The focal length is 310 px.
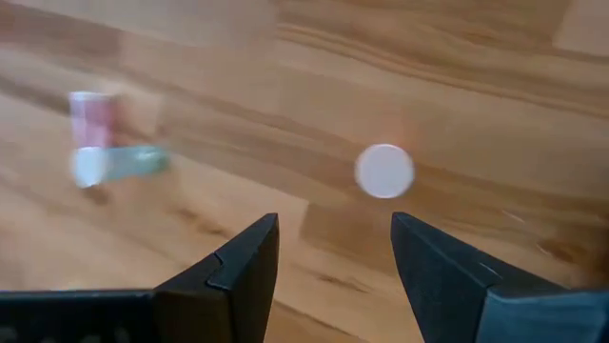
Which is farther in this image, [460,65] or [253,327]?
[460,65]

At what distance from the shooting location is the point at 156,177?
266 millimetres

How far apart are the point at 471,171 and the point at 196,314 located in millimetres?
193

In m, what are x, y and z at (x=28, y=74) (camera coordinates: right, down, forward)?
(-0.273, -0.094, 0.296)

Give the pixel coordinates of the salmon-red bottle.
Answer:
(384, 171)

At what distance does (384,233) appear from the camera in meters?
0.215

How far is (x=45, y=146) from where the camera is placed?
30.1cm

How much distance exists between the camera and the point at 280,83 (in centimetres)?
22.3

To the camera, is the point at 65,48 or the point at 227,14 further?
the point at 65,48

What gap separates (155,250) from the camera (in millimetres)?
276

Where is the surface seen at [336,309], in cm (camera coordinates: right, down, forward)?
(1.9, 10.4, 23.3)

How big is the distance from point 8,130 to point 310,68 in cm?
32.7

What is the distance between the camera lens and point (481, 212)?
197mm

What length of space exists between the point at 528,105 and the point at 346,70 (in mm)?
112

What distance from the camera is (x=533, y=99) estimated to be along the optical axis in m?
0.181

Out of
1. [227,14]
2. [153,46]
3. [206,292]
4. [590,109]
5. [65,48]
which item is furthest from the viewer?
[65,48]

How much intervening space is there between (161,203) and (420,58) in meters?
0.234

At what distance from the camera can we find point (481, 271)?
6.6 cm
